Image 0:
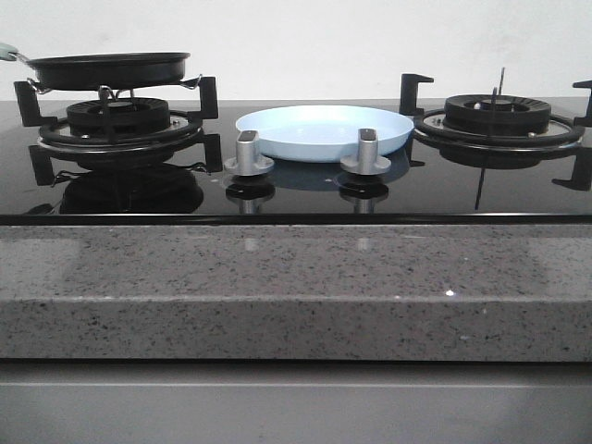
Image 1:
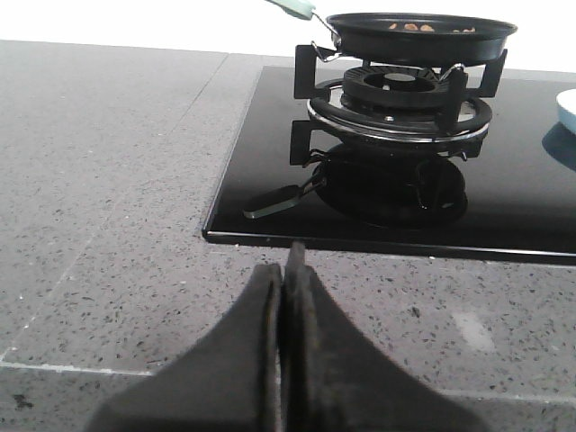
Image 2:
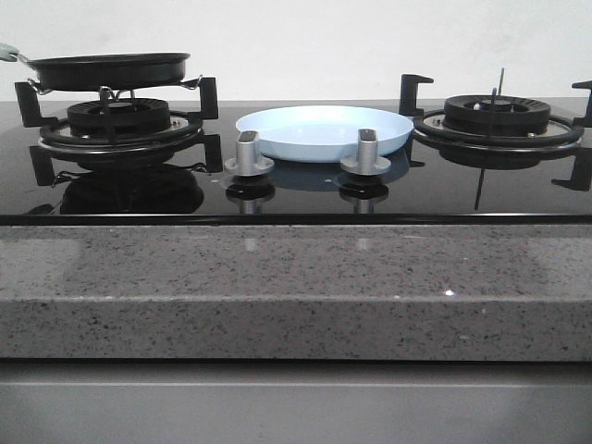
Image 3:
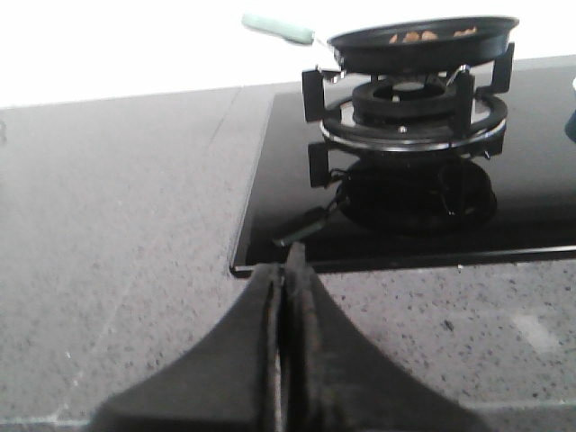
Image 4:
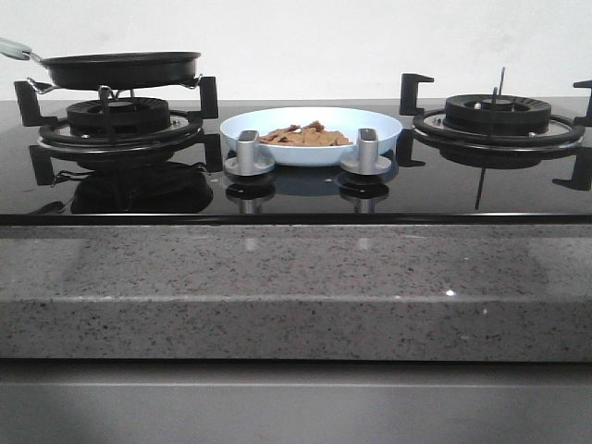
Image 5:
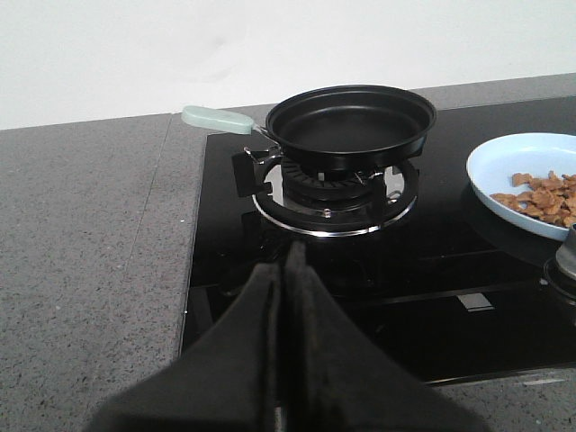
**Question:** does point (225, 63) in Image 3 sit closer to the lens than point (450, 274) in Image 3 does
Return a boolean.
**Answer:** false

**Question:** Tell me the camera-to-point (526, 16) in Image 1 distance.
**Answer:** 65.8 cm

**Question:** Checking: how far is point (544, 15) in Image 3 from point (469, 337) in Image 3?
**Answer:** 64.1 cm

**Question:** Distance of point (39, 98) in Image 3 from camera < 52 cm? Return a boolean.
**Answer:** false

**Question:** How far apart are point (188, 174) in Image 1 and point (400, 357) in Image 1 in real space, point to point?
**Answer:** 19.9 cm

